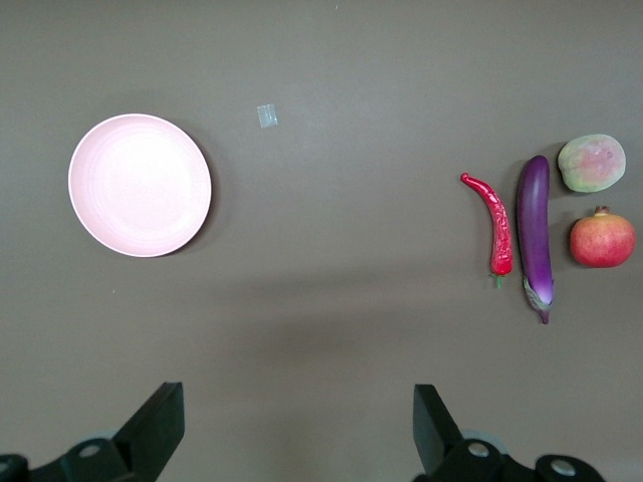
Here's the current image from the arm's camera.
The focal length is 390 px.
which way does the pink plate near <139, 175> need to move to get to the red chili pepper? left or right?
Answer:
right
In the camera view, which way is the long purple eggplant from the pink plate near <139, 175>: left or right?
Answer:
right
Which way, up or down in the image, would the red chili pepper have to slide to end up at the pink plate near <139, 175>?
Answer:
up
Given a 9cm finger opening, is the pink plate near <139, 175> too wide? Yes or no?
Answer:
Yes.
